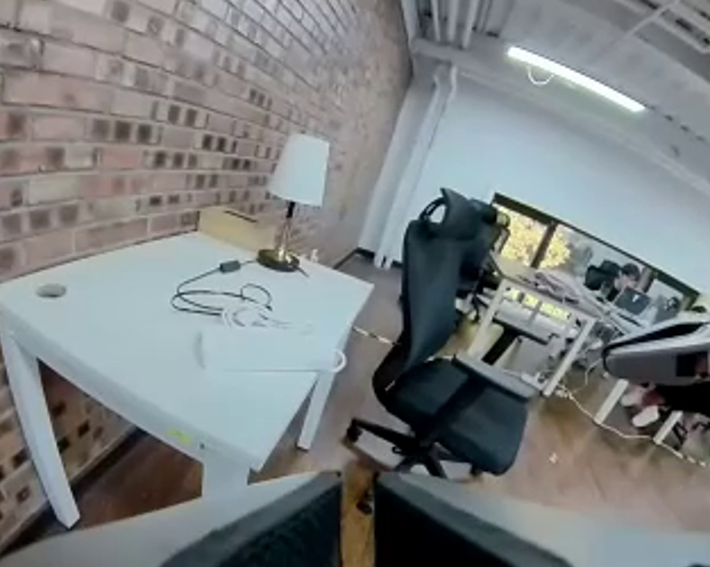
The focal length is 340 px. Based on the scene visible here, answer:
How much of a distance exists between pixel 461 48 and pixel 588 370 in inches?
137.82

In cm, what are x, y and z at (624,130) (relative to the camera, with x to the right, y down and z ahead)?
(265.5, -156.8, 275.3)

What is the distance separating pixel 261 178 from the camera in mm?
1390

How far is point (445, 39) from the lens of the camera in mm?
2893

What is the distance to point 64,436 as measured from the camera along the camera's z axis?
2.325 feet

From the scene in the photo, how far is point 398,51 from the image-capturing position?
268.8cm

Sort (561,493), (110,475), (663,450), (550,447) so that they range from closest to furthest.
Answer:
1. (110,475)
2. (561,493)
3. (550,447)
4. (663,450)

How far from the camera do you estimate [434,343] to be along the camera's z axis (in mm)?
1286

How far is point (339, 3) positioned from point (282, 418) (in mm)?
1731

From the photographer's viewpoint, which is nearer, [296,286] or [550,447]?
[296,286]

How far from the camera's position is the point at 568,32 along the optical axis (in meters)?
2.470

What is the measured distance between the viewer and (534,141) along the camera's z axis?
3576 millimetres

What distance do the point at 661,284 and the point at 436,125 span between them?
3.511 metres

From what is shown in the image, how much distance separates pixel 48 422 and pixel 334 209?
7.738ft

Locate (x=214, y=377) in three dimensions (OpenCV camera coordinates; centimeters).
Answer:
(-21.0, 13.8, 47.7)

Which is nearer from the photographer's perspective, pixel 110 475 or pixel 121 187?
pixel 121 187

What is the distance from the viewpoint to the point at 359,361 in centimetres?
212.6

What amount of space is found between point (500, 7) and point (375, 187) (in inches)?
91.93

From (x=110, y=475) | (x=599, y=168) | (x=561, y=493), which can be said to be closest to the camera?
(x=110, y=475)

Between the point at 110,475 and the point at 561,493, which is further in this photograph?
the point at 561,493

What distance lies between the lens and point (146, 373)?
435mm

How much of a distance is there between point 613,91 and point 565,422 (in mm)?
2503

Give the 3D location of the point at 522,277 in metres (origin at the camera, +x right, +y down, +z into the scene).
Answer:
(1.235, -0.054, 2.378)
